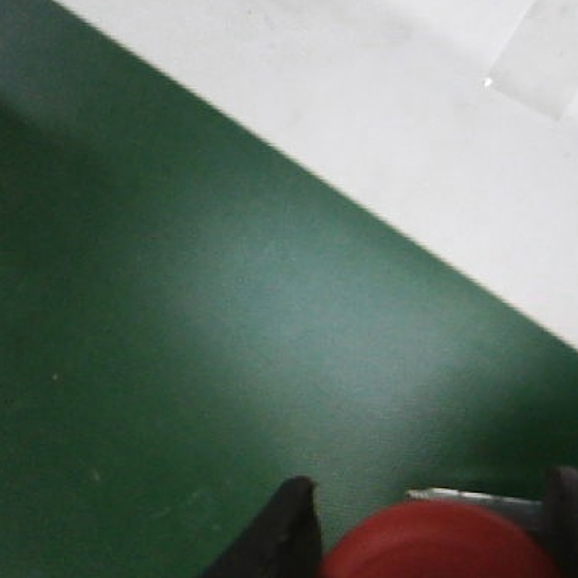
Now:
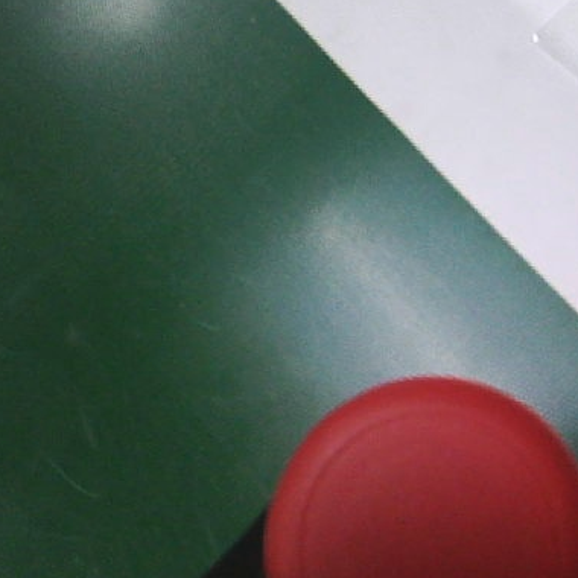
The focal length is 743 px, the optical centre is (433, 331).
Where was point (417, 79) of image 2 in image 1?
[385, 144]
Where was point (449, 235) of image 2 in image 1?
[489, 328]
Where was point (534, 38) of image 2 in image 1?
[486, 80]
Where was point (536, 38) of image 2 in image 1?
[488, 80]
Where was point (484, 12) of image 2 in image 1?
[432, 65]
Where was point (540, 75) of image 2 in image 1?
[501, 115]
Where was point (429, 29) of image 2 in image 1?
[384, 92]
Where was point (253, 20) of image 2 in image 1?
[249, 162]
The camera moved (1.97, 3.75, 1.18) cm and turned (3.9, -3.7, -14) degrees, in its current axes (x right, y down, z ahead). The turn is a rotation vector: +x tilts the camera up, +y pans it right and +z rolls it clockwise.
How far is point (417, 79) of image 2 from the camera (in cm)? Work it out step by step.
Same point in image 1: (385, 144)
Lens distortion: small
With the camera's turn undone = (385, 144) rotated by (-3.9, 3.7, 14) degrees = (473, 196)
Shift in y = 196 - 79 = 117 px
Pixels from centre = 196 - 331 = -135 px
Depth = (focal length * move down - pixels from centre * move ahead) / shift = (743 * 3.75 - (-135) * 1.18) / 117 = (2786.25 - (-159.3)) / 117 = 2945.55 / 117 = 25.2 cm
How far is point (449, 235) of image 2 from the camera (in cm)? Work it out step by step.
Same point in image 1: (489, 328)
Lens distortion: small
With the camera's turn undone = (489, 328) rotated by (-3.9, 3.7, 14) degrees = (530, 398)
Shift in y = 398 - 235 = 163 px
Pixels from centre = 398 - 331 = 67 px
Depth = (focal length * move down - pixels from centre * move ahead) / shift = (743 * 3.75 - 67 * 1.18) / 163 = (2786.25 - 79.06) / 163 = 2707.19 / 163 = 16.6 cm
